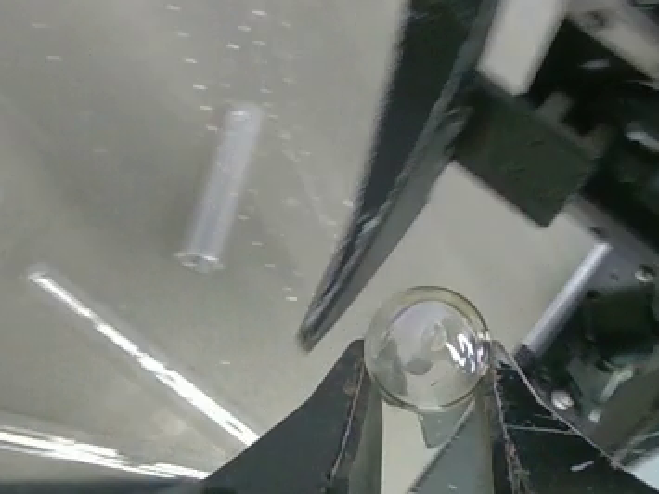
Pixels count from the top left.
Q1. How far is pixel (361, 407) from me, looking through this camera? (Unit: cm) Just the number.
A1. 10.8

Q2. How far would I have to move to get from pixel (125, 298) to pixel (361, 407) in a straight line? (Unit: cm) Just the number.
A2. 26.8

Q3. Depth estimate for pixel (290, 41), please. (Unit: cm) Just the number.
A3. 45.6

